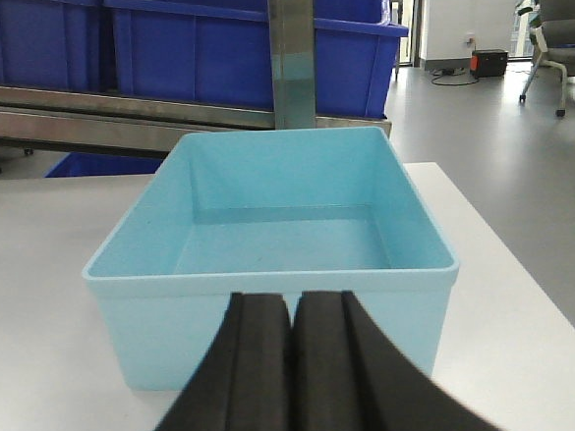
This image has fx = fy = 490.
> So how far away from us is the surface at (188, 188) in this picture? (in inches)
22.5in
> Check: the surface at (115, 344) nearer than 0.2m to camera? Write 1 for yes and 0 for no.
0
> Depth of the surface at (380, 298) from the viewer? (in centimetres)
31.7cm
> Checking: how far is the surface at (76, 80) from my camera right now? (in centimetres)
77.6cm
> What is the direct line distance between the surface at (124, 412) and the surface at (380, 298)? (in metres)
0.196m
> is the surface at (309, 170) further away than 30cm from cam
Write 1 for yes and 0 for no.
1
